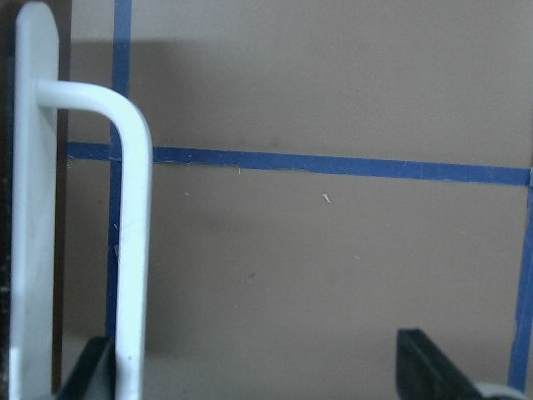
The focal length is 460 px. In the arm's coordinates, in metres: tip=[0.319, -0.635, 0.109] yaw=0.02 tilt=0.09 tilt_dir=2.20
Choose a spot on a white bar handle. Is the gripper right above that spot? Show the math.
White bar handle: pixel (132, 235)
Going straight down, the gripper lands at: (251, 270)
Offset right in the picture ~ -0.034 m
Offset up in the picture ~ 0.043 m
Picture right, in the arm's axes = (cos(yaw), sin(yaw)) = (cos(0.02), sin(0.02)) = (1.000, 0.020)
Picture up, in the arm's axes = (-sin(yaw), cos(yaw)) = (-0.020, 1.000)
Move = offset right * picture right + offset up * picture up = -0.034 * (1.000, 0.020) + 0.043 * (-0.020, 1.000) = (-0.035, 0.042) m
Goal = tip + move = (0.319, -0.635) + (-0.035, 0.042) = (0.284, -0.593) m
Distance to move = sqrt((-0.035)**2 + 0.042**2) = 0.055 m
Lined up (within 0.02 m)? 0.055 >= 0.02, so no
